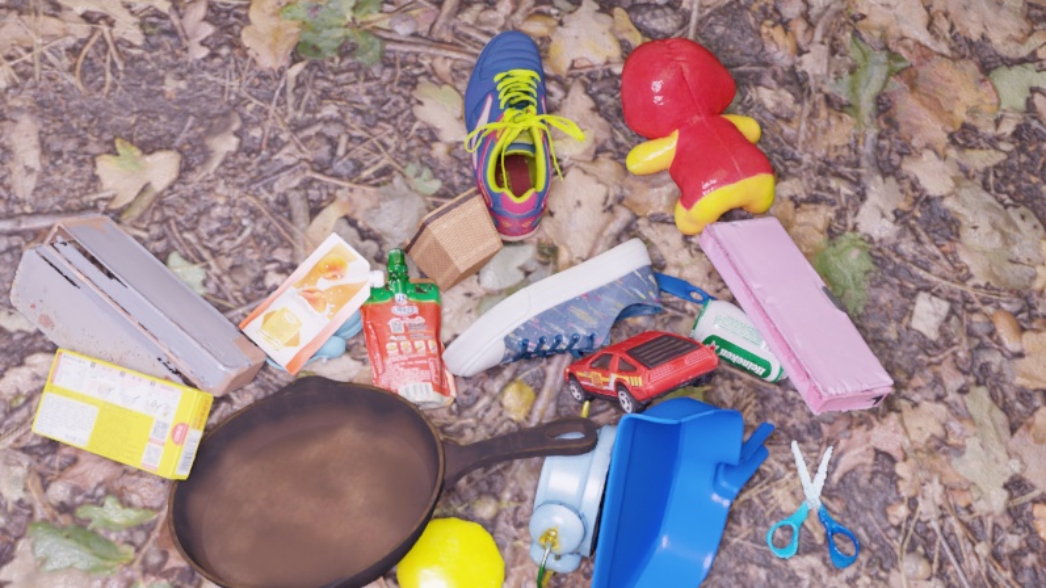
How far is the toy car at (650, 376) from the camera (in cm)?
107.8
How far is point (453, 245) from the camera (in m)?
1.105
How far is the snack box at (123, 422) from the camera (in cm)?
101.9
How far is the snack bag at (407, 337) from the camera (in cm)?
111.4
